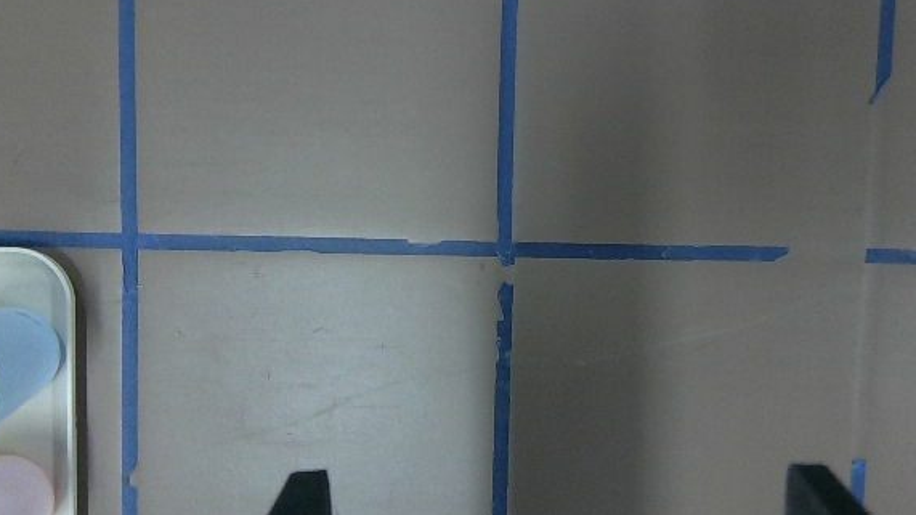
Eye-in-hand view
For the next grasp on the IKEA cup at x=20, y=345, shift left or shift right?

left

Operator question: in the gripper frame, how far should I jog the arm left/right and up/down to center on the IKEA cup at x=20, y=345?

left: 28.6 cm / down: 4.6 cm

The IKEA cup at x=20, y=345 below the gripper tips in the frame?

no

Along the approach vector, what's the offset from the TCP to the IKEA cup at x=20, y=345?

about 25.6 cm

